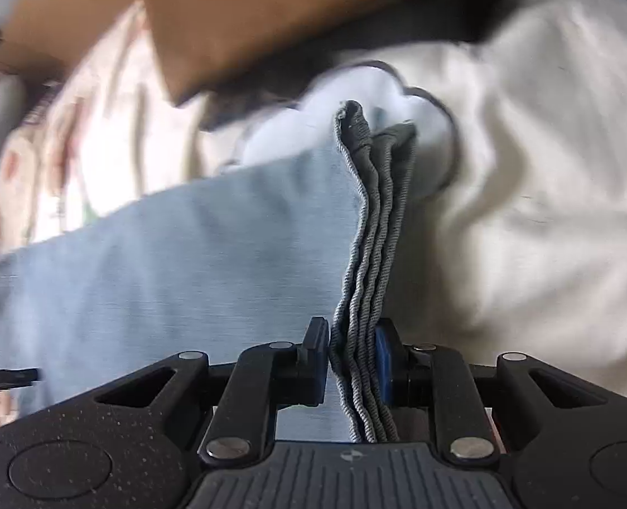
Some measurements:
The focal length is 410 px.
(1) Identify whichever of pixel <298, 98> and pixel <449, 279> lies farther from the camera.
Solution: pixel <298, 98>
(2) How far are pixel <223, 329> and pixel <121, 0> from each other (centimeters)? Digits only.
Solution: 70.7
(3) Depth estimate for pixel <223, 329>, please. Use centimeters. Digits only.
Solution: 24.4
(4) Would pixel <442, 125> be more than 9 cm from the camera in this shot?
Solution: Yes
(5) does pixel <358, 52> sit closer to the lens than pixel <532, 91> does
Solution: No
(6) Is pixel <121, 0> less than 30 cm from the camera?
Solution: No
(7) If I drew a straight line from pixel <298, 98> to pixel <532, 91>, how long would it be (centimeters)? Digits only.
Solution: 14.0
